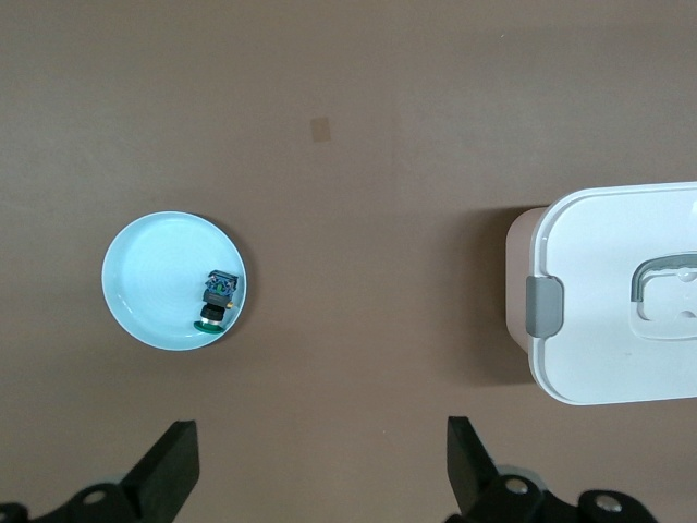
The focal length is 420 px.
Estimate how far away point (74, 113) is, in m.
0.532
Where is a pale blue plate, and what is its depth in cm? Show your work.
Pixel: (160, 260)
Edge pixels: (102, 281), (245, 281)
Size in the image = 245 - 102 = 143 px
Actual size ~ 18.4 cm
Depth = focal length * actual size / size in the image = 420 * 18.4 / 143 = 54.0 cm
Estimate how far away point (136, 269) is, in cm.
56.2
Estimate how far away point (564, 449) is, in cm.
63.4
